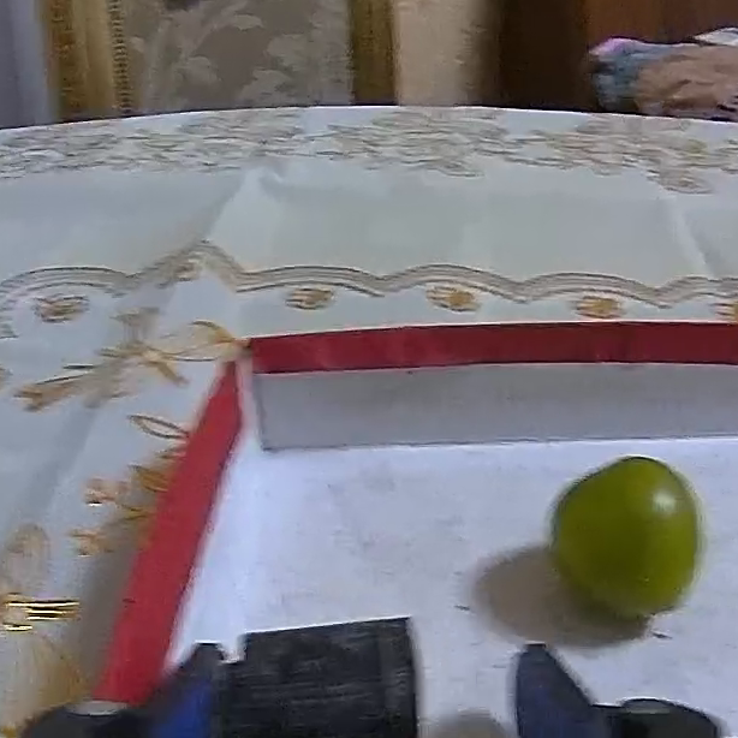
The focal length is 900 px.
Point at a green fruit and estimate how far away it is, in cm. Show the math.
Pixel: (624, 536)
Endpoints: (595, 471), (664, 609)
Apparent span = √((664 − 595)² + (609 − 471)²) = 154 px
Physical span ≈ 3.3 cm
Distance = focal length × physical span / apparent span = 900 × 3.3 / 154 = 19.3 cm
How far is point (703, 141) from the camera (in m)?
0.498
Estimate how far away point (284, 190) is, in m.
0.418
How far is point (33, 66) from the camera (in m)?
0.756
